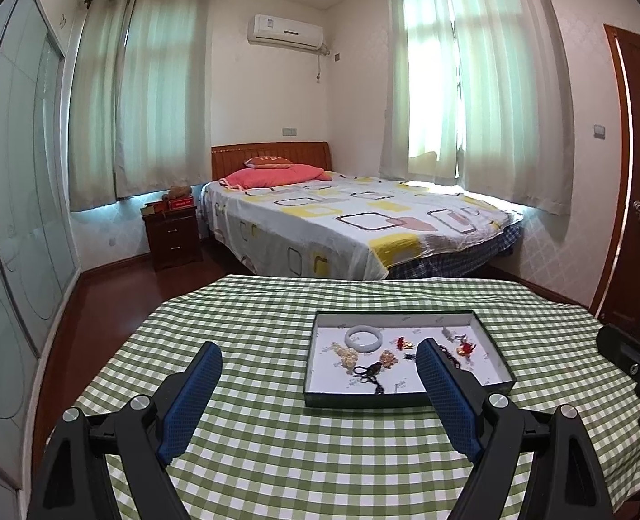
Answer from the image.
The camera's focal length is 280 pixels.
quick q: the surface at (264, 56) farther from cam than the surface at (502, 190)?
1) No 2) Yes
2
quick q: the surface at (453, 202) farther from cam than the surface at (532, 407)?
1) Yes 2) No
1
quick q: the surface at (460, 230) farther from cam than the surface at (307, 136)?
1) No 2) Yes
1
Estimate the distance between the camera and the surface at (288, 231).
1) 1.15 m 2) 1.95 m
1
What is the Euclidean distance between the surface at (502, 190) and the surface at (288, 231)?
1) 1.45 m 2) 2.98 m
1
